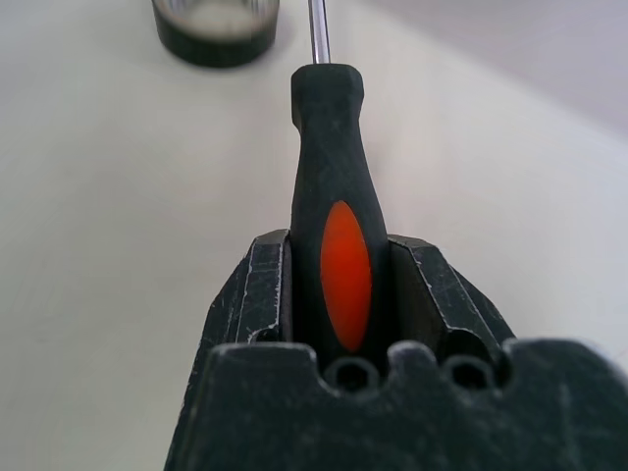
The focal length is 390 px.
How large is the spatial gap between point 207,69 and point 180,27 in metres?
0.018

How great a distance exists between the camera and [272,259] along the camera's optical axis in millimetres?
77

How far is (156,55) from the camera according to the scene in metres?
0.161

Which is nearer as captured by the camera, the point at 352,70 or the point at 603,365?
the point at 603,365

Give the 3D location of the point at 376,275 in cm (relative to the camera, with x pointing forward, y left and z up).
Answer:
(8.1, -1.4, -0.9)

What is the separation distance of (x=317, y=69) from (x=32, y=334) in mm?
109

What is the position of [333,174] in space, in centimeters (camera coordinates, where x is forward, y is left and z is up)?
(9.1, -0.6, 1.4)

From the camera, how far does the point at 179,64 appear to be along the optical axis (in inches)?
6.33

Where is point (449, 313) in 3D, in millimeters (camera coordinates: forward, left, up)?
(64, -23, -13)

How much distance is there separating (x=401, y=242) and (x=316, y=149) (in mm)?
31

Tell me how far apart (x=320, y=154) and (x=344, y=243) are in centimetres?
2.5

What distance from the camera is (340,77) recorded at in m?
0.105

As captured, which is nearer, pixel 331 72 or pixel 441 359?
pixel 441 359

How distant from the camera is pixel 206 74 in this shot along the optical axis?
0.161 m

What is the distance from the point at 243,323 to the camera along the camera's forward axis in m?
0.061

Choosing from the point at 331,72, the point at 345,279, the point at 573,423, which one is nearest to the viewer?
the point at 573,423

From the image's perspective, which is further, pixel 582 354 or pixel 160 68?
pixel 160 68

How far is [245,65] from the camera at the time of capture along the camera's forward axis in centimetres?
16.7

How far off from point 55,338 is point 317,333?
0.081 m

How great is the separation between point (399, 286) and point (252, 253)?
1.23 inches

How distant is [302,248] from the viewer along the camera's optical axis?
0.085 metres

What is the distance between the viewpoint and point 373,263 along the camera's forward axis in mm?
81

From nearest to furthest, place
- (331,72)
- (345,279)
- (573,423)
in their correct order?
1. (573,423)
2. (345,279)
3. (331,72)
